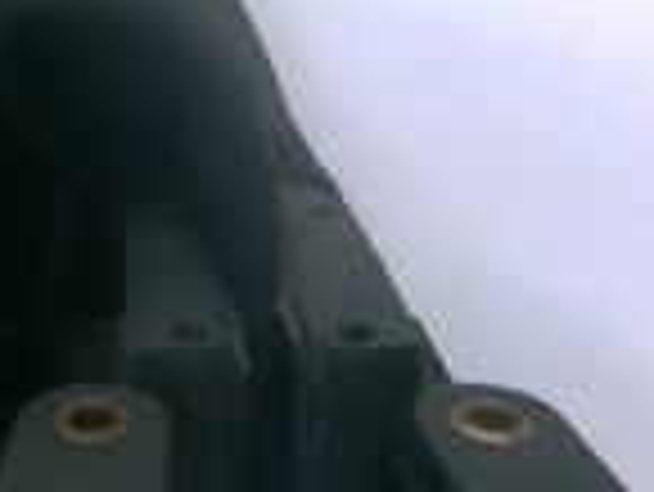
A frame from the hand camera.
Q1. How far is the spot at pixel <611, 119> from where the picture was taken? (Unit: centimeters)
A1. 25.3 centimeters

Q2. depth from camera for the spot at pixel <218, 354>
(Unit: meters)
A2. 0.080 meters

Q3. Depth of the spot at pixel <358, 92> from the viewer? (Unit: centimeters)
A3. 25.2 centimeters

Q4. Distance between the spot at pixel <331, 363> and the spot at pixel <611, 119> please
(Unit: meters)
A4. 0.190 meters

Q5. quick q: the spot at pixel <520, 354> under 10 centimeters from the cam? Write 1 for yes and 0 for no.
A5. 0

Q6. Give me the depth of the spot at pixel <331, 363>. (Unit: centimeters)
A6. 8.0 centimeters

